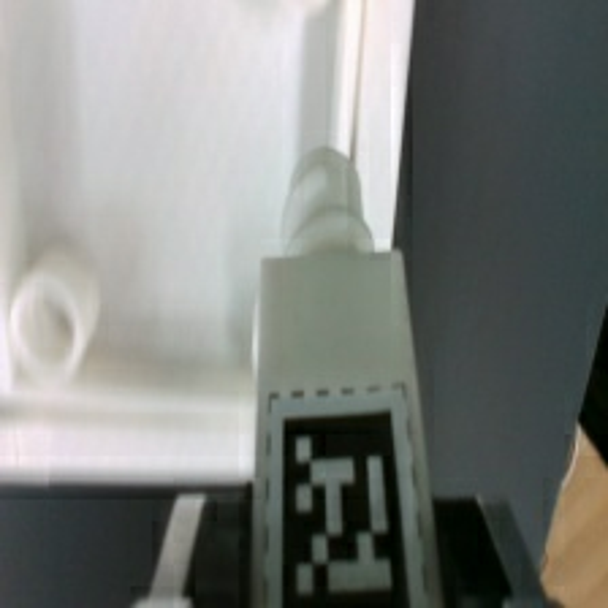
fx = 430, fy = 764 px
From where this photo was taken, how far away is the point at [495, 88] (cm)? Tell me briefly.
It's 22 centimeters away.
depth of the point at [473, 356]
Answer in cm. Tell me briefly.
26 centimeters from the camera.
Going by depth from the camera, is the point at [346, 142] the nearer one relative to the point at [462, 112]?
yes
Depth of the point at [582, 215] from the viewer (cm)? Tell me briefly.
Estimated at 24 centimeters.
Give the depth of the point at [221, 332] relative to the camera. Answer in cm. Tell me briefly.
About 24 centimeters.
